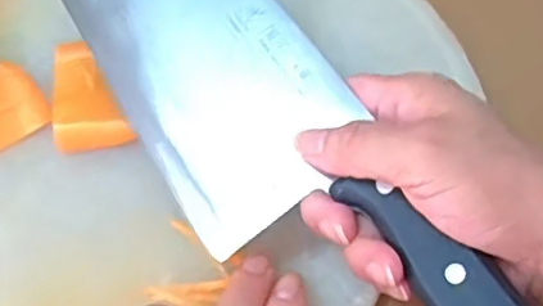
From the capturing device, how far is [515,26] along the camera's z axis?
751 mm

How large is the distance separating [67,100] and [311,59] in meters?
0.115

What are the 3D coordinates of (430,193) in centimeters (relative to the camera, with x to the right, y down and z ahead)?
(5.4, 1.4, 23.7)

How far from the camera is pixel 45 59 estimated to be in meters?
0.354

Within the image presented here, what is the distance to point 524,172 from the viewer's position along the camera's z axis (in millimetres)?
233

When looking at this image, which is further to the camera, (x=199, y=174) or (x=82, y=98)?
(x=82, y=98)

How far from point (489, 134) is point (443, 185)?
24 millimetres

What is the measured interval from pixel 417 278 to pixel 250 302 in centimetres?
6.3

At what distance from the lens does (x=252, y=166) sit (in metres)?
0.289

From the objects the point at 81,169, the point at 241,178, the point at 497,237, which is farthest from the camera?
the point at 81,169

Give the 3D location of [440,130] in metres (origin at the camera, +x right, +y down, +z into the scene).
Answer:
(0.058, -0.008, 0.239)

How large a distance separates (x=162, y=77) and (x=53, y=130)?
0.054 m

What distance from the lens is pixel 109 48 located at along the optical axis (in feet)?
1.094

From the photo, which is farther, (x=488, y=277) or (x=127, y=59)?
(x=127, y=59)

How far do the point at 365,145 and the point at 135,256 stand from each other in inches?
4.19

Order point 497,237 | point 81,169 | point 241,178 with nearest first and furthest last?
point 497,237 < point 241,178 < point 81,169

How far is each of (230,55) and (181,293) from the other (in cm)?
10.1

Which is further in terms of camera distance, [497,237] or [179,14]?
[179,14]

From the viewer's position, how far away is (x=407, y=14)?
0.356m

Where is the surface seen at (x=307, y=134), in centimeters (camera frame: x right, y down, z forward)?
(1.4, -0.7, 27.7)

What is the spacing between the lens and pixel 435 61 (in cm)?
34.2

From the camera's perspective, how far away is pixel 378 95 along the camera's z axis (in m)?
0.276

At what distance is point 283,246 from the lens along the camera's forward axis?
29.8 centimetres
